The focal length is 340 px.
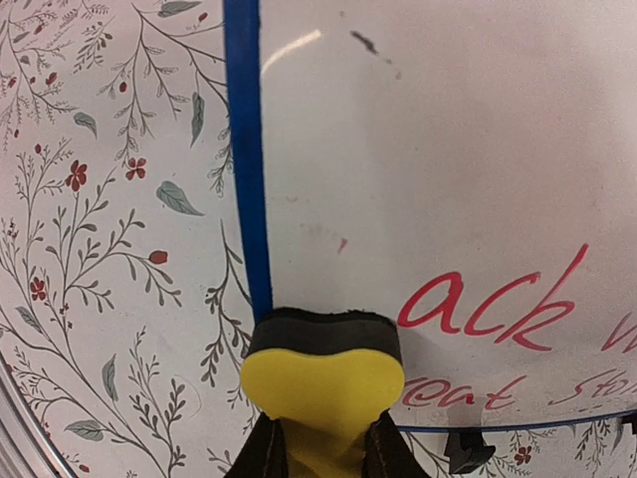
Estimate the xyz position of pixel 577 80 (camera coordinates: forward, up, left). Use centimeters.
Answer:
(4.0, 2.5, -4.1)

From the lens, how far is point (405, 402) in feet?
0.390

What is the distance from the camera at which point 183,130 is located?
0.176 m

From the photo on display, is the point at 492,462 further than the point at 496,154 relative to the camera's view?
Yes

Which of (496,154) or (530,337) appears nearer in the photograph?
(496,154)

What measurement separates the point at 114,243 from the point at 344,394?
0.157 metres

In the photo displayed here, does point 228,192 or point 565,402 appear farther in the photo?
point 228,192

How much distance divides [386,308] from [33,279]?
0.711ft

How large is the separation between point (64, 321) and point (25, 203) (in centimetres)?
8.7

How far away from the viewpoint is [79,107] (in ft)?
0.586

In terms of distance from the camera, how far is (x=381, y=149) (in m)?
0.054

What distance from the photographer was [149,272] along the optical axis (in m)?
0.165

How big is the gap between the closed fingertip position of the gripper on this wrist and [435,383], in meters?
0.040

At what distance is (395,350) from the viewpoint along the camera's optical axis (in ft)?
0.242

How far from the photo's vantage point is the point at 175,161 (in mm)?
173

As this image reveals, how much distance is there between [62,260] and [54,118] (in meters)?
0.103

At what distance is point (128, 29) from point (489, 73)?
253 millimetres

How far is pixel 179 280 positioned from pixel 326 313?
0.361 ft

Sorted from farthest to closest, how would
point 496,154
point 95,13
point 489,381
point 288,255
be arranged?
point 95,13
point 489,381
point 288,255
point 496,154

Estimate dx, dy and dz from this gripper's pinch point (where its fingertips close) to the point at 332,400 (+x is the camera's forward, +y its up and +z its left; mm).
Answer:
(-20, 14, -2)

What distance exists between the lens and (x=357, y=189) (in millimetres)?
60

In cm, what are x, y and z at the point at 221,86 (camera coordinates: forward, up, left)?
(18.0, 8.9, 5.8)

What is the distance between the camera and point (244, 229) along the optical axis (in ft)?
0.229

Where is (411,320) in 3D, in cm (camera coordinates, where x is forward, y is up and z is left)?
(8.2, -2.1, -2.3)

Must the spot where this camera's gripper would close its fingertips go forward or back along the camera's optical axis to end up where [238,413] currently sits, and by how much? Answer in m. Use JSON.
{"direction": "forward", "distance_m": 0.063}

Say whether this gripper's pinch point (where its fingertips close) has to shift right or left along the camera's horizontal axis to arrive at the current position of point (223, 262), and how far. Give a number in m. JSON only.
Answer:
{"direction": "left", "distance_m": 0.050}

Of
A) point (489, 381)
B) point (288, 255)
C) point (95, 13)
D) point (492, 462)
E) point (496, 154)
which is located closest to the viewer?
point (496, 154)
